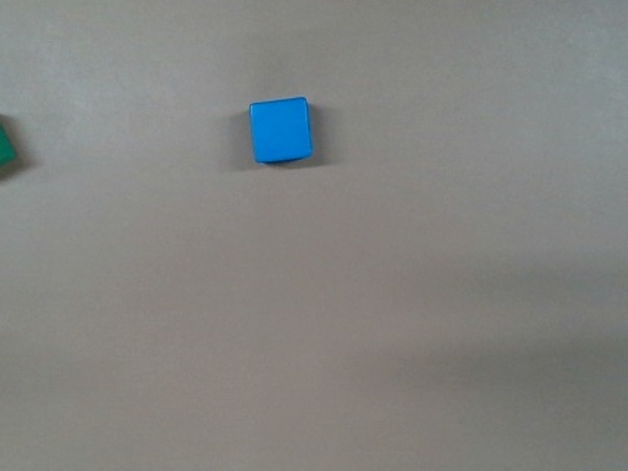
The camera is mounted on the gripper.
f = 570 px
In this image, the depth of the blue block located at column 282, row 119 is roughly 0.48 metres.
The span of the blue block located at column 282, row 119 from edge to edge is 0.05 metres.
